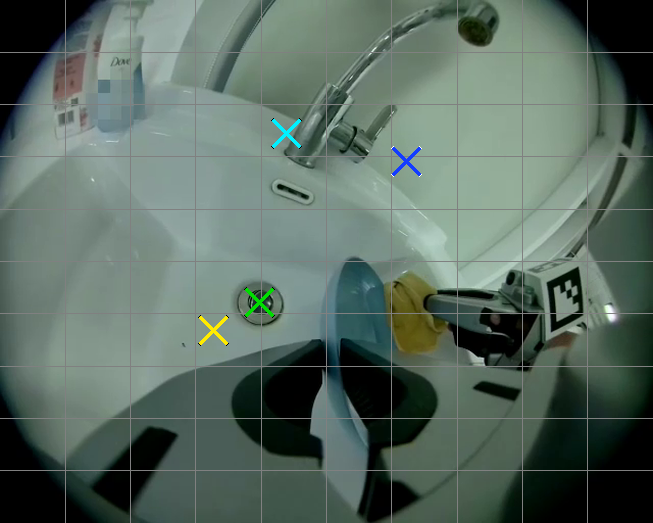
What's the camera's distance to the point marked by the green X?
20 centimeters.
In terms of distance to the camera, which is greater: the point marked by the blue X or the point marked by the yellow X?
The point marked by the blue X.
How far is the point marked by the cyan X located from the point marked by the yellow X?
28 centimeters.
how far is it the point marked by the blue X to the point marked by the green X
50 centimeters.
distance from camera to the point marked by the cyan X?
18 centimeters.
